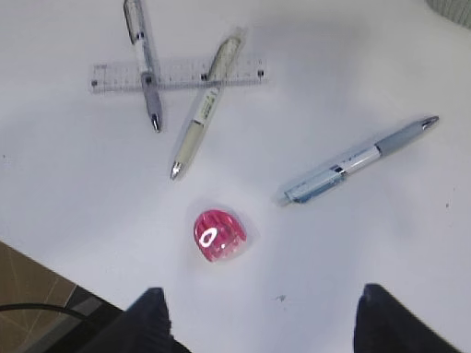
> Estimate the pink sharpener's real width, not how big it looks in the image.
Approx. 3.7 cm.
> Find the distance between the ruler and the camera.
Approx. 40.4 cm.
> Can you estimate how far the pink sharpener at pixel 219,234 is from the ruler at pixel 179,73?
Approx. 15.1 cm.
